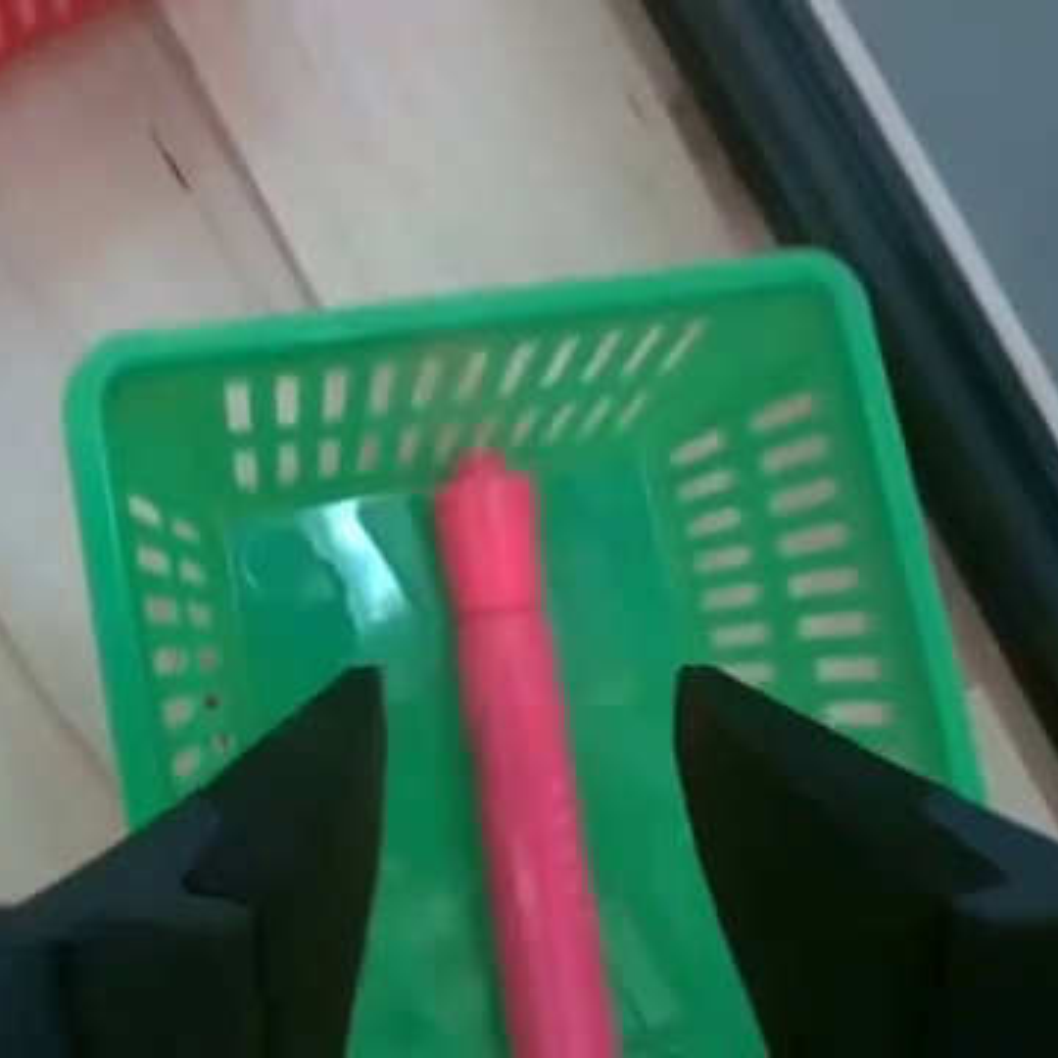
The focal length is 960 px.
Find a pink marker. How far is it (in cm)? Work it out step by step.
Position in the image: (548, 959)
Edges: (476, 764), (569, 750)
Apparent size = √((569 - 476)² + (764 - 750)²) = 94 px
Actual size ≈ 1.6 cm
Distance from the camera = focal length × actual size / apparent size = 960 × 1.6 / 94 = 16.3 cm
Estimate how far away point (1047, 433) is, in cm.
19.5
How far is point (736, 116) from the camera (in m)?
0.198
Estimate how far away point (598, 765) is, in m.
0.180
